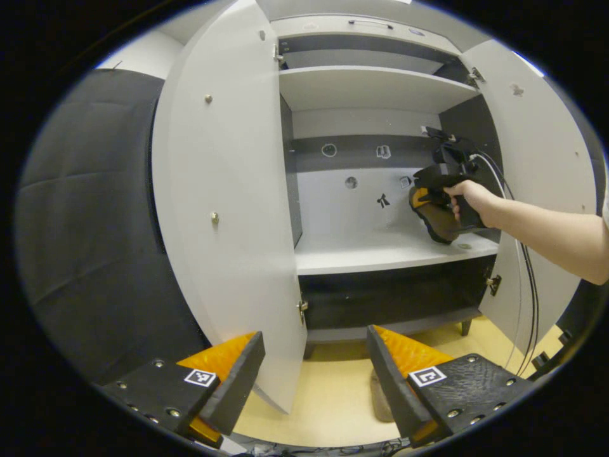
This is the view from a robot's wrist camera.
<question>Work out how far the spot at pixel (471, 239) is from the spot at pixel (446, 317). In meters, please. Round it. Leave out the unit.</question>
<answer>0.23</answer>
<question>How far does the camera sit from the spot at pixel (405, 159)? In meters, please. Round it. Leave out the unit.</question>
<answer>0.57</answer>
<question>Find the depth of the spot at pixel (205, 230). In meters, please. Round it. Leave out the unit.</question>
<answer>0.12</answer>
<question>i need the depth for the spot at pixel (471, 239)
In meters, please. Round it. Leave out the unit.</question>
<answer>0.39</answer>
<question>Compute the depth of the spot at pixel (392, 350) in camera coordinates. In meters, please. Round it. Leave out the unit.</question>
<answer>0.09</answer>
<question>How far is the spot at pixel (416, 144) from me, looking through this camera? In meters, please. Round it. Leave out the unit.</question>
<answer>0.55</answer>
